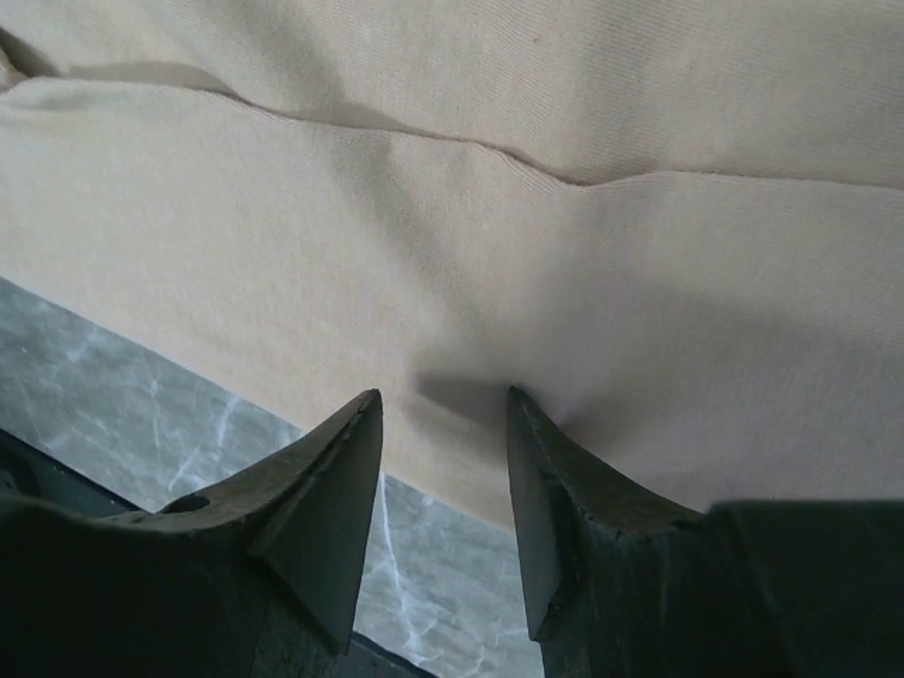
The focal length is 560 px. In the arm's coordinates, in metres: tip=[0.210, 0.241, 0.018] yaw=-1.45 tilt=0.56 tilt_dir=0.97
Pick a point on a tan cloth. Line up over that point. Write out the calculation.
Tan cloth: at (704, 321)
Spot straight below the gripper: (458, 387)
Error right in the image ≈ 0.058 m
Error up in the image ≈ 0.032 m
Image right, in the arm's axes = (cos(yaw), sin(yaw)) = (cos(-1.45), sin(-1.45)) = (0.121, -0.993)
Image up, in the arm's axes = (-sin(yaw), cos(yaw)) = (0.993, 0.121)
Move = error right * image right + error up * image up = 0.058 * (0.121, -0.993) + 0.032 * (0.993, 0.121) = (0.039, -0.054) m
New position = tip + move = (0.210, 0.241) + (0.039, -0.054) = (0.249, 0.187) m
Distance to move = sqrt(0.039^2 + (-0.054)^2) = 0.067 m
Already lined up (within 0.02 m)? 0.067 >= 0.02, so no
